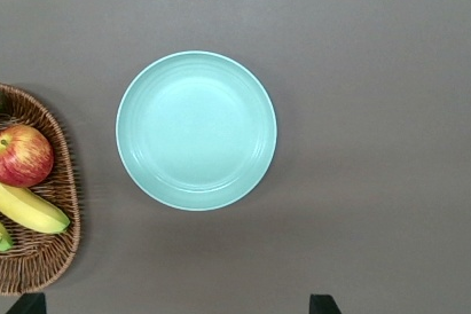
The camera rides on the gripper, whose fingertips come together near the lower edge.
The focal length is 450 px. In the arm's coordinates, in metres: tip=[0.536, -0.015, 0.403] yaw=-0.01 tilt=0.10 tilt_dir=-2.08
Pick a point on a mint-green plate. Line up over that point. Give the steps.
Mint-green plate: pixel (197, 130)
Going straight down, the gripper lands at: (215, 127)
Offset right in the picture: about -0.023 m
Offset up in the picture: about -0.003 m
Picture right, in the arm's axes = (cos(yaw), sin(yaw)) = (cos(-0.01), sin(-0.01)) = (1.000, -0.010)
Picture up, in the arm's axes = (-sin(yaw), cos(yaw)) = (0.010, 1.000)
Move = offset right * picture right + offset up * picture up = -0.023 * (1.000, -0.010) + (-0.003) * (0.010, 1.000) = (-0.023, -0.003) m
Goal = tip + move = (0.536, -0.015) + (-0.023, -0.003) = (0.513, -0.018) m
Distance to move = sqrt((-0.023)^2 + (-0.003)^2) = 0.023 m
Lined up before moving (within 0.02 m)? 0.023 >= 0.02, so no
